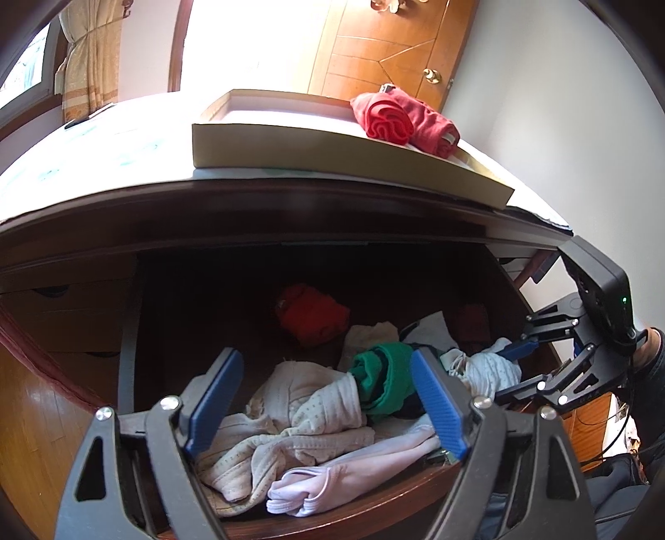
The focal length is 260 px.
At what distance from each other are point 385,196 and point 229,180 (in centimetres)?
11.3

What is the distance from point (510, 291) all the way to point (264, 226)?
12.52 inches

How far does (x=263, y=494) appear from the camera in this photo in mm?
113

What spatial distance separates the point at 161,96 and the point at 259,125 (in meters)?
0.552

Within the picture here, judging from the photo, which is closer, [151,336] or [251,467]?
[251,467]

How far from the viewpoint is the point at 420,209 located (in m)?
0.203

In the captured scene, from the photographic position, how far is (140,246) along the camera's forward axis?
15.2 cm

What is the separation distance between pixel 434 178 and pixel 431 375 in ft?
0.549

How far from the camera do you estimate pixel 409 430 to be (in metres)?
0.172

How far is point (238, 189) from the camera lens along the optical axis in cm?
14.4

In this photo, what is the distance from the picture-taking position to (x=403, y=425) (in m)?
0.187

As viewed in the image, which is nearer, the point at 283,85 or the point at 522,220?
the point at 522,220

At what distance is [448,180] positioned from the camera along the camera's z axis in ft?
0.631

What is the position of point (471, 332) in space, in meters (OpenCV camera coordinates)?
(0.190, 0.061, 0.289)

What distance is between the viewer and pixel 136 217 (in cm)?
13.1

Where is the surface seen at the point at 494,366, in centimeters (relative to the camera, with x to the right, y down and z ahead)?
(15.9, 7.7, 19.3)

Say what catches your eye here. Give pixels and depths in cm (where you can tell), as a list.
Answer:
- white dotted roll [490,369]: 19.0 cm
- red roll [311,315]: 23.7 cm
- green roll [382,383]: 17.6 cm
- dark wooden drawer [374,494]
- shallow cardboard tray [332,144]: 15.1 cm

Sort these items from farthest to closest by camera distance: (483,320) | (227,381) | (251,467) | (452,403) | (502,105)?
(502,105) → (483,320) → (251,467) → (227,381) → (452,403)
